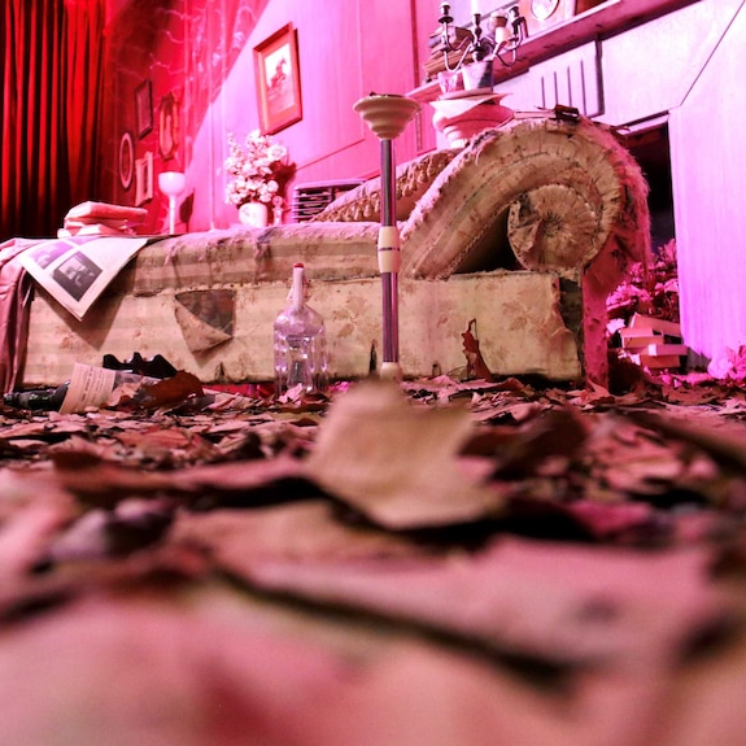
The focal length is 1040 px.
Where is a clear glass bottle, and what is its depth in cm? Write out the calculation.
Pixel: (300, 341)
Edge pixels: (297, 264), (302, 392)
Size in the image = sqrt((302 - 297)**2 + (392 - 264)**2) = 128 px
True size ~ 27.9 cm
Distance = focal length * true size / size in the image = 1040 * 27.9 / 128 = 226.7 cm
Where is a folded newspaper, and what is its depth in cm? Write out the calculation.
Pixel: (79, 267)
Edge pixels: (31, 278), (145, 243)
Size in the image = sqrt((145 - 31)**2 + (278 - 243)**2) = 119 px
True size ~ 29.6 cm
Distance = focal length * true size / size in the image = 1040 * 29.6 / 119 = 258.7 cm
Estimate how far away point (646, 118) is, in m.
3.339
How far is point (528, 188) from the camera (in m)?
2.141
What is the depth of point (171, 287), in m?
2.508
